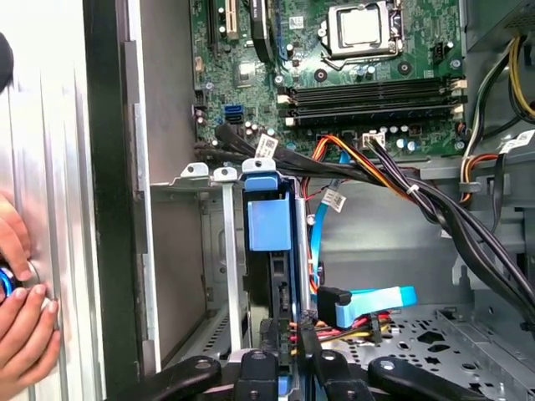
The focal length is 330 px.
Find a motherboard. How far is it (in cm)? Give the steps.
Pixel: (296, 71)
Edge pixels: (195, 78), (462, 78)
Apparent size = 462 - 195 = 267 px
Real size ~ 23.9 cm
Distance from the camera = focal length * real size / apparent size = 330 * 23.9 / 267 = 29.5 cm
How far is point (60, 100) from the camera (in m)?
0.35
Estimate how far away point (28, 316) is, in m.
0.32
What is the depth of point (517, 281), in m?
0.19
